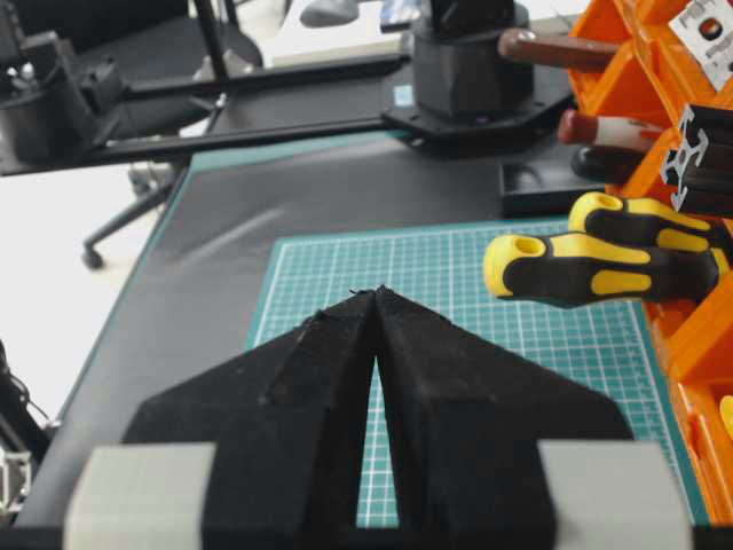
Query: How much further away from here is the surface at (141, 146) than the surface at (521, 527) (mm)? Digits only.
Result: 744
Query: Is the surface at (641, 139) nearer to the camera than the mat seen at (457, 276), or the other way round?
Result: surface at (641, 139)
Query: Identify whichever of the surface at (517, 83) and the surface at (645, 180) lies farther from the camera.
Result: surface at (517, 83)
